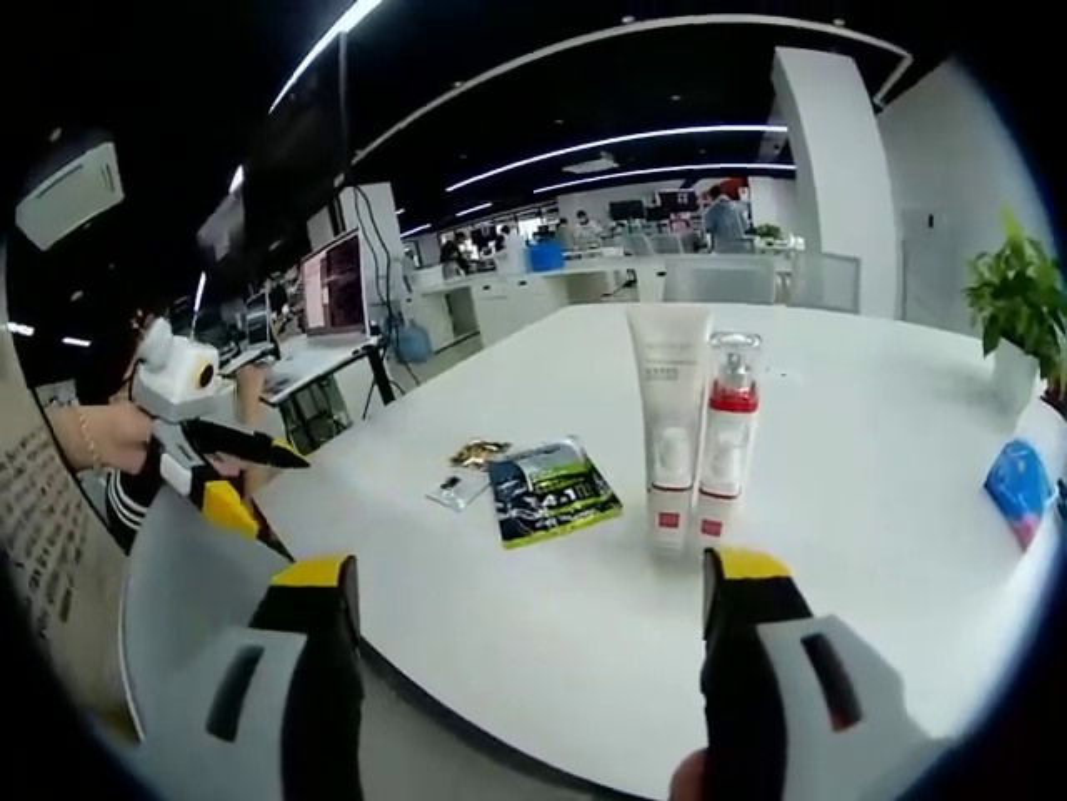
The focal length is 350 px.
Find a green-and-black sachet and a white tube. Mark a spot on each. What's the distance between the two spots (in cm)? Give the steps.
Green-and-black sachet: pixel (552, 489), depth ≈ 36.3 cm
White tube: pixel (667, 428), depth ≈ 24.5 cm
Gap across the image ≈ 10.8 cm
Depth gap = 36.3 - 24.5 = 11.8 cm
Straight-line distance = √(gap across the image² + depth gap²) = √(10.8² + 11.8²) = 16.0 cm
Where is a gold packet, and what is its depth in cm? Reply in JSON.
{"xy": [479, 451], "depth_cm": 46.3}
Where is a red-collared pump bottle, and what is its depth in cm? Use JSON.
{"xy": [724, 438], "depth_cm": 19.4}
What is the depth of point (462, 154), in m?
4.006
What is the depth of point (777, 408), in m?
0.404
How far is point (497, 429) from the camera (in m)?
0.512
